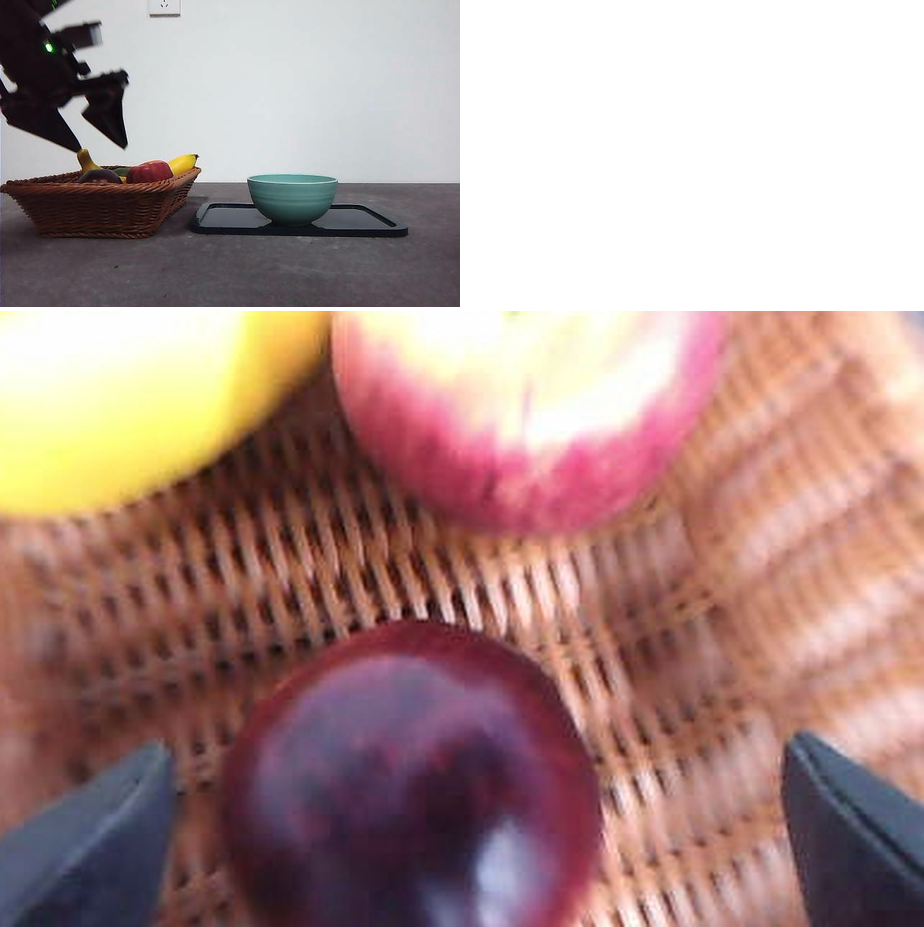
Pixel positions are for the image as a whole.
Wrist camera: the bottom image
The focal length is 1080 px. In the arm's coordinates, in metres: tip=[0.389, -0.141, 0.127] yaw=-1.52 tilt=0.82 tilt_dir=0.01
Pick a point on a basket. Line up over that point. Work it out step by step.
Basket: pixel (847, 651)
Spot straight below the gripper: (480, 821)
Offset right in the picture: about 0.068 m
Offset up in the picture: about 0.037 m
Picture right, in the arm's axes = (cos(yaw), sin(yaw)) = (cos(-1.52), sin(-1.52)) = (0.051, -0.999)
Picture up, in the arm's axes = (-sin(yaw), cos(yaw)) = (0.999, 0.051)
Move = offset right * picture right + offset up * picture up = 0.068 * (0.051, -0.999) + 0.037 * (0.999, 0.051) = (0.040, -0.066) m
New position = tip + move = (0.389, -0.141) + (0.040, -0.066) = (0.429, -0.207) m
Distance to move = sqrt(0.040^2 + (-0.066)^2) = 0.077 m
Lined up before moving (within 0.02 m)? 0.077 >= 0.02, so no
